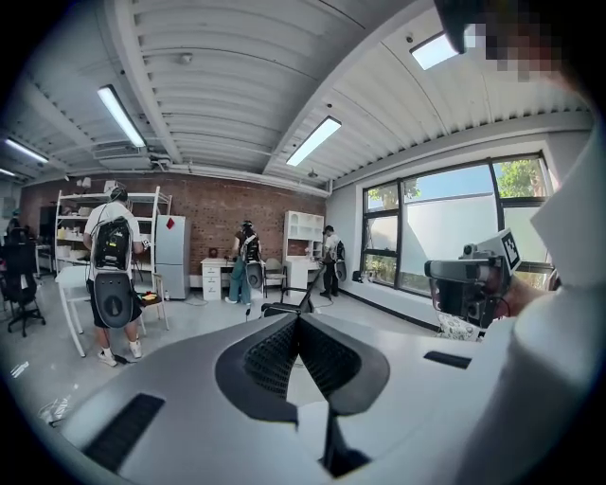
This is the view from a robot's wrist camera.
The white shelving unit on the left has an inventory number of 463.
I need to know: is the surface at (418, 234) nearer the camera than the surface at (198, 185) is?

Yes.

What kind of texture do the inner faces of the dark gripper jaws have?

They have a bumpy, grid-like texture.

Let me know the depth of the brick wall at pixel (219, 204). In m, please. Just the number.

2.80

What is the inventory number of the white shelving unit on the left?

The white shelving unit's inventory number is 463.

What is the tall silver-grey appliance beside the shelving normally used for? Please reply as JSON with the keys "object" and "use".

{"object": "refrigerator", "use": "keeping food and drinks cold"}

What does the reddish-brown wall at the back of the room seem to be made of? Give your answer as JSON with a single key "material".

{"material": "brick"}

